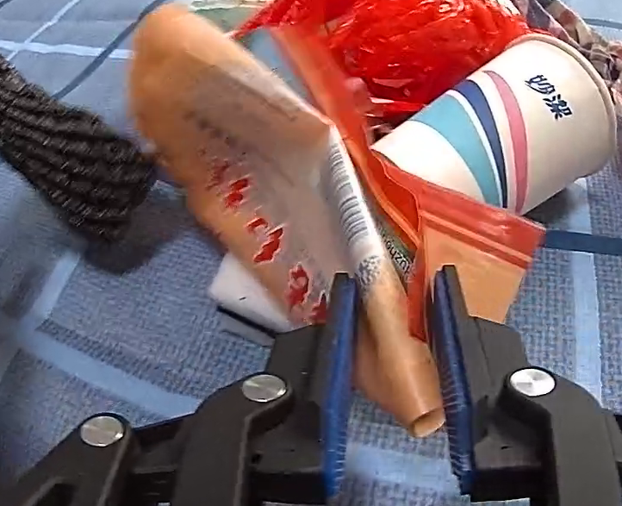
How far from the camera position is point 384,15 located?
0.679 ft

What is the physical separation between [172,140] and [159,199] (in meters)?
0.07

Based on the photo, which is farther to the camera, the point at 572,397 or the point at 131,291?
the point at 131,291

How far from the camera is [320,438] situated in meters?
0.08

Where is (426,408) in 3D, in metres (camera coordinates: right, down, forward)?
(0.023, 0.033, 0.107)

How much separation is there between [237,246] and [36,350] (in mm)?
98

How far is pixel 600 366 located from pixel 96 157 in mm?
189

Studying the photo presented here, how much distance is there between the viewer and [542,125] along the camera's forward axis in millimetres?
167

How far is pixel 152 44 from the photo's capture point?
160 millimetres

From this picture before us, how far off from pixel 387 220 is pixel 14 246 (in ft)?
0.61

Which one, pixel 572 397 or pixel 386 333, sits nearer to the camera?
pixel 572 397

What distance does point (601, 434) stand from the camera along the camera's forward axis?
6.4 centimetres

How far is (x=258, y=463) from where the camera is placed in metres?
0.07

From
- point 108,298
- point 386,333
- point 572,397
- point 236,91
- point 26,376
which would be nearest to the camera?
point 572,397

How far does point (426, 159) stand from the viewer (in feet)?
0.55

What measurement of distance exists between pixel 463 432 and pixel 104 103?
0.962 feet

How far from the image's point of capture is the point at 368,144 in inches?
5.47

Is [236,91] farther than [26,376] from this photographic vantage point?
No

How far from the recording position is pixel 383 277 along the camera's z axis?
121 millimetres

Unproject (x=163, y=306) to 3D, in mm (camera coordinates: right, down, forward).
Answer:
(-57, 22, 201)

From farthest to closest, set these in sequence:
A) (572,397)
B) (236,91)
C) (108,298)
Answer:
(108,298) > (236,91) > (572,397)

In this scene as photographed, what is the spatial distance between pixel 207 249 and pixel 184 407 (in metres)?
0.07

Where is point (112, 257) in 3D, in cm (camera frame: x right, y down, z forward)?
(-8.5, 0.4, 21.8)
